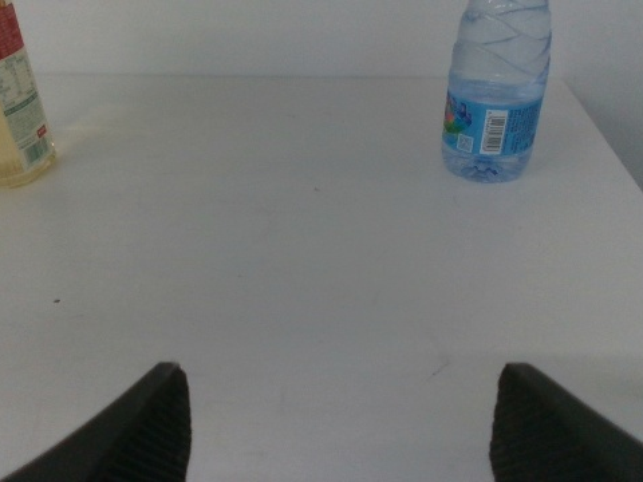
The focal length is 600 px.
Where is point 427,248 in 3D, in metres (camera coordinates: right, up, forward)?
(0.067, -0.005, 0.380)

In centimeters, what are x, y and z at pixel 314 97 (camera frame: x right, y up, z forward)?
(-0.7, 13.8, 58.0)

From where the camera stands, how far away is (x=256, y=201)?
16.85 inches

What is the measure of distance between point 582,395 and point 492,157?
0.630 ft

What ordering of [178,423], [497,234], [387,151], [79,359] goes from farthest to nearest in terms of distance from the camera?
[387,151]
[497,234]
[79,359]
[178,423]

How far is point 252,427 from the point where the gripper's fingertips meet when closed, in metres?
0.165

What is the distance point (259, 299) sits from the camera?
343 millimetres

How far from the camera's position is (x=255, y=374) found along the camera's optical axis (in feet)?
0.975

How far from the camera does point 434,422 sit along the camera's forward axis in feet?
0.891

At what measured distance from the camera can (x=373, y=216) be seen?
41.1cm

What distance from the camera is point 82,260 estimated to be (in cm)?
37.4

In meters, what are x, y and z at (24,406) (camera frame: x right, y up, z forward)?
(-0.138, -0.077, 0.282)

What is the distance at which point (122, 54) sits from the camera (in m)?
0.618

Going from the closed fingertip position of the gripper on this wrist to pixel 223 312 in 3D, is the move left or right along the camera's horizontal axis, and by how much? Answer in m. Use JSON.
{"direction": "left", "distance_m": 0.059}

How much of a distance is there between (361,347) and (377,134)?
25.2 centimetres

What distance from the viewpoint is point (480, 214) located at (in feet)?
1.347

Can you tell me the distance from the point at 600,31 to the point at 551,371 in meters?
0.415

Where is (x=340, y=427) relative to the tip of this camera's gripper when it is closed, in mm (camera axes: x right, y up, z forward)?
(4, -52, 152)

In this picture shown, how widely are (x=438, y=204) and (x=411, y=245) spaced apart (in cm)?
5.4

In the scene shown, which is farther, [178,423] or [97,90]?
[97,90]

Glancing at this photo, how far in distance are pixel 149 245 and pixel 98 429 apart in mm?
310

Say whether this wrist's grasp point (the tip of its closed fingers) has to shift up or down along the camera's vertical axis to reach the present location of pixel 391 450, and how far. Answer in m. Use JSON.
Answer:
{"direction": "down", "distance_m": 0.058}

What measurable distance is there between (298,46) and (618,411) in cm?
45.8

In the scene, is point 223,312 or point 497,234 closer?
point 223,312

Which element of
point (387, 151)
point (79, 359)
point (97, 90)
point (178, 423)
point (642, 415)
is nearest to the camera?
point (178, 423)

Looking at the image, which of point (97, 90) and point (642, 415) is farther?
point (97, 90)

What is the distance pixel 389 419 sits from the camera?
0.898 ft
